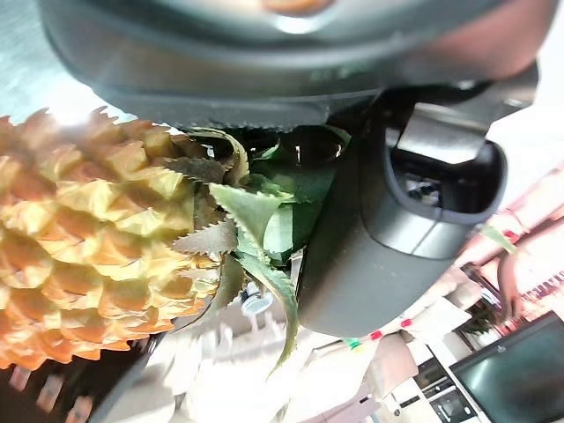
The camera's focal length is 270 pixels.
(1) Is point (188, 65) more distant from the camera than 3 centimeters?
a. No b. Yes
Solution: b. Yes
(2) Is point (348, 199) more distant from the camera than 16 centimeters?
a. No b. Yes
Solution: a. No
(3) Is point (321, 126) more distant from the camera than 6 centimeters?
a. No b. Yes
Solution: b. Yes
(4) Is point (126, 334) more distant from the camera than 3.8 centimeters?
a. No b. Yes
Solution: b. Yes
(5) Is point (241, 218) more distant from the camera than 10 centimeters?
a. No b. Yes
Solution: a. No
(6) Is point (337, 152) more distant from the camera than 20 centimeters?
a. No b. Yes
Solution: a. No
